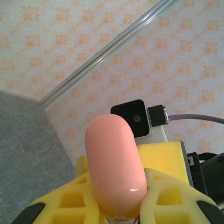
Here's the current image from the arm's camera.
Camera distance of point (178,51)?
Answer:
Point (178,51) is at a depth of 73.0 centimetres.
In this picture, how far from the camera is point (15,116)?
Answer:
In camera coordinates, point (15,116) has a depth of 64.9 centimetres.
Say which is nearer to the lens: point (217,181) or point (133,11).
Answer:
Depth-wise, of point (217,181) and point (133,11), the nearer is point (217,181).
Please estimate how far point (15,116) lies from point (108,18).
Answer:
The estimated distance from point (108,18) to point (15,116) is 48.8 centimetres.
How far away does point (108,18) sit from the point where this was shot?
Answer:
From the look of it, point (108,18) is 68.0 centimetres from the camera.
